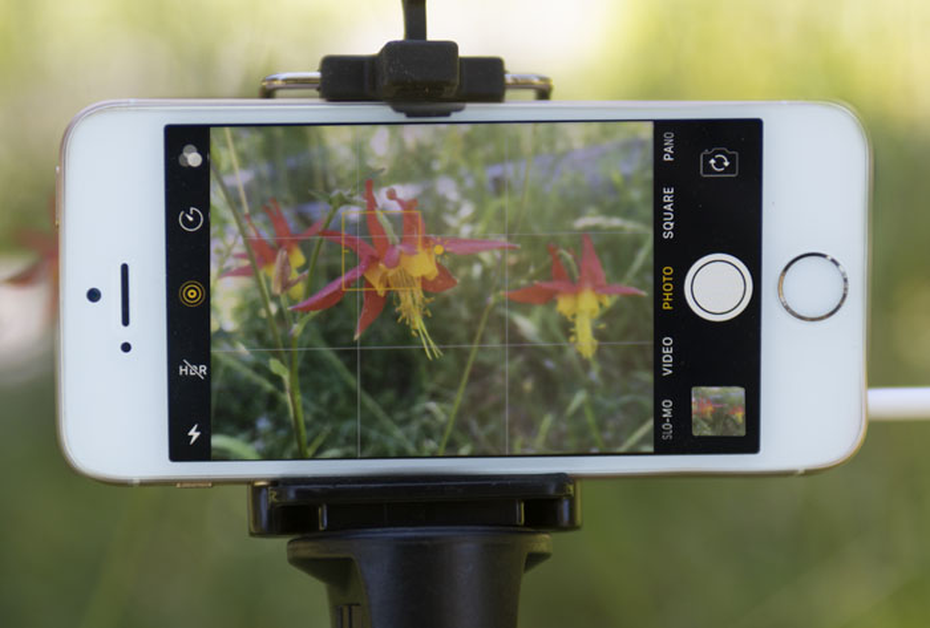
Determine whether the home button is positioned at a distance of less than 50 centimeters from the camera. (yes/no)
yes
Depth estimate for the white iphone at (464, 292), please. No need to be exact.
21 centimeters
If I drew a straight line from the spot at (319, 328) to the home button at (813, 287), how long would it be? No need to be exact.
8 centimeters
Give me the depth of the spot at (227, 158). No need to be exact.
21 centimeters
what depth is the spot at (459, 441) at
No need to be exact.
21 centimeters
